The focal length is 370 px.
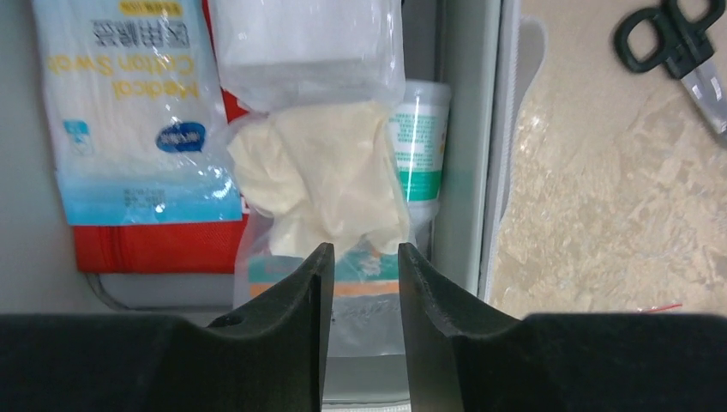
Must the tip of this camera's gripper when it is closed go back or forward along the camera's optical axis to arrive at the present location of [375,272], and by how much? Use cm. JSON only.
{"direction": "forward", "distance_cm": 3.1}

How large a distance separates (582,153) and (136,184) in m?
0.255

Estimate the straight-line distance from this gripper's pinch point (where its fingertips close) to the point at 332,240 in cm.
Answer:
3.2

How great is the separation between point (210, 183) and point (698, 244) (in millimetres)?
306

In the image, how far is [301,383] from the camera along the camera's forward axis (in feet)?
0.249

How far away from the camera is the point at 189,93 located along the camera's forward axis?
0.179 meters

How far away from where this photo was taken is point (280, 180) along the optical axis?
17.6 centimetres

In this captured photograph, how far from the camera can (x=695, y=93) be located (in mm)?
220

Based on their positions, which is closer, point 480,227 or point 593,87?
point 480,227

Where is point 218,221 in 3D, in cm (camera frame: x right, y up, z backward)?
(-8.3, -0.5, -20.3)

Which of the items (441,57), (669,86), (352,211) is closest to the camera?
(352,211)

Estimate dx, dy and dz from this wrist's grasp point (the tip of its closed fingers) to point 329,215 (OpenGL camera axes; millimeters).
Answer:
(-17, 14, -22)

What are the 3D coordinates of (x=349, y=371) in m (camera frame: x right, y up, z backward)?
(-0.010, -0.076, -0.177)

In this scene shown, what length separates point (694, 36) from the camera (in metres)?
0.211

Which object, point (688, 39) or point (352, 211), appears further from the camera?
point (688, 39)

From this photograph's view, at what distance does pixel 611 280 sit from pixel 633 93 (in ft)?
0.390

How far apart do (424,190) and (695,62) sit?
18.4 centimetres

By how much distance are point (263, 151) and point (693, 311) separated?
0.982 ft

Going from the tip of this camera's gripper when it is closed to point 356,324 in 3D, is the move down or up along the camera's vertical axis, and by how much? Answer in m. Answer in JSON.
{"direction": "down", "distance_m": 0.043}

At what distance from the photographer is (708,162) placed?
0.231 meters

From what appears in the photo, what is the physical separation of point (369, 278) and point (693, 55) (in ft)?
0.739

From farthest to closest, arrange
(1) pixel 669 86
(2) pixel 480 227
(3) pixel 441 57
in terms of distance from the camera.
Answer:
(1) pixel 669 86 > (3) pixel 441 57 > (2) pixel 480 227

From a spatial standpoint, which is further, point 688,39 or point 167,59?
point 688,39

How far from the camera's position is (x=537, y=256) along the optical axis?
0.240 m

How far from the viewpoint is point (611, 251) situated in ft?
0.792

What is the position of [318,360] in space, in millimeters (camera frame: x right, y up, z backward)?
(-14, -39, -97)

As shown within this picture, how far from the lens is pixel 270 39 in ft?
0.511
